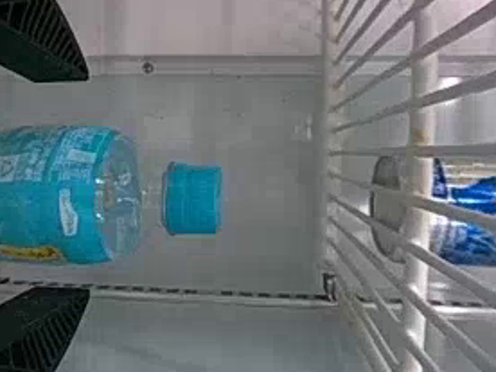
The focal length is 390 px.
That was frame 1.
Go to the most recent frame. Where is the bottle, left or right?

left

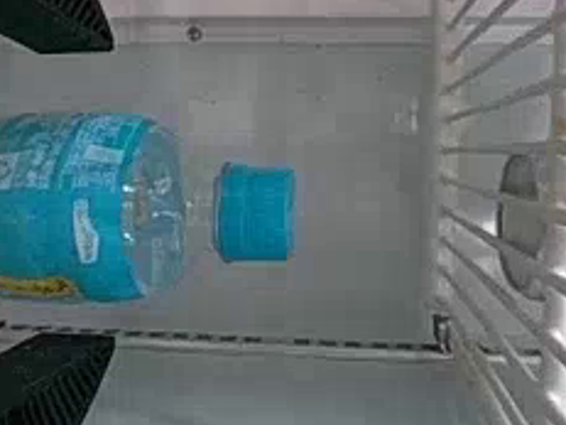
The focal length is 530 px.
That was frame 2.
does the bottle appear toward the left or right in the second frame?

left

